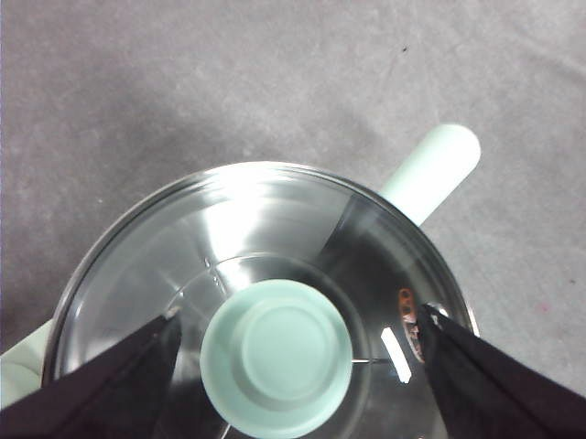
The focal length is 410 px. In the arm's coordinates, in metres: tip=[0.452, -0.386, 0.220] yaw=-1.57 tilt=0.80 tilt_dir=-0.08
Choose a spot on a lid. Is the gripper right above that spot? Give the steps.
Lid: at (231, 228)
Going straight down, the gripper lands at: (302, 322)
Error right in the image: about -0.028 m
Error up in the image: about 0.049 m
Image right, in the arm's axes = (cos(yaw), sin(yaw)) = (cos(-1.57), sin(-1.57)) = (0.001, -1.000)
Image up, in the arm's axes = (-sin(yaw), cos(yaw)) = (1.000, 0.001)
Move = error right * image right + error up * image up = -0.028 * (0.001, -1.000) + 0.049 * (1.000, 0.001) = (0.049, 0.028) m
Goal = tip + move = (0.452, -0.386) + (0.049, 0.028) = (0.501, -0.358) m
Length of the move = sqrt(0.049^2 + 0.028^2) = 0.056 m
Lined up (within 0.02 m)? 0.056 >= 0.02, so no
